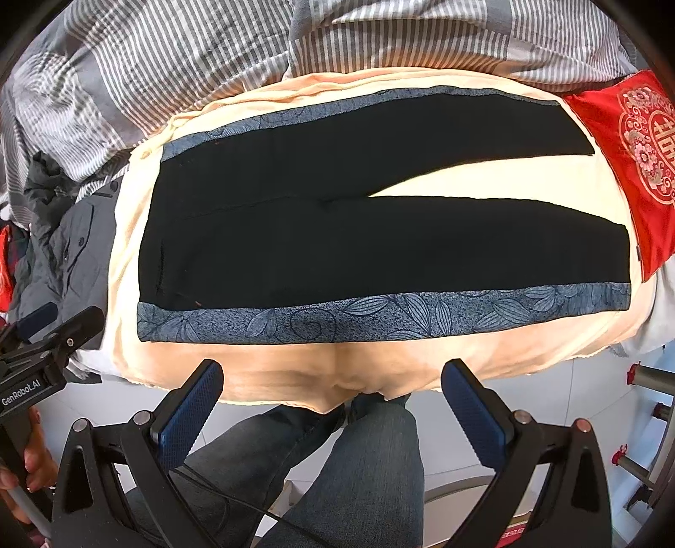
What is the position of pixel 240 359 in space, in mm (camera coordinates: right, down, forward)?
(-113, 89, 298)

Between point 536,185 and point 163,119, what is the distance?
68.7 centimetres

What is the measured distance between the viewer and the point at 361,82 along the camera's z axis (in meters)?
0.34

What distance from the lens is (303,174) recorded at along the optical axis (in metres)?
0.32

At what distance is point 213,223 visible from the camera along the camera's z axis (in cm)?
32.4

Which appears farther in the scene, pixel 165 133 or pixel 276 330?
pixel 165 133

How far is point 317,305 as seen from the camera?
0.29 m

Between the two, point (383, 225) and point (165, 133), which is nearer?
point (383, 225)

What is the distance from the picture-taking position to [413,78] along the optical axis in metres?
0.32

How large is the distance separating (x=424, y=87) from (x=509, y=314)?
0.38m

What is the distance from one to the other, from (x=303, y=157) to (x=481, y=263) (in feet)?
0.88

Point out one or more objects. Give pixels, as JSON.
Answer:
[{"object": "peach blanket", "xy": [295, 367]}]

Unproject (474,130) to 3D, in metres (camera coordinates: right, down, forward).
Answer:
(0.210, -0.231, 0.286)

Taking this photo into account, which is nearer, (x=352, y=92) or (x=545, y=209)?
(x=545, y=209)

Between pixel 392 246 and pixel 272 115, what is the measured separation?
29.3 cm

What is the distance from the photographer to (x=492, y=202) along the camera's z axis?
10.75 inches

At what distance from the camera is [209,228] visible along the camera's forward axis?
1.060 feet

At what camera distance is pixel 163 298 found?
0.31 m
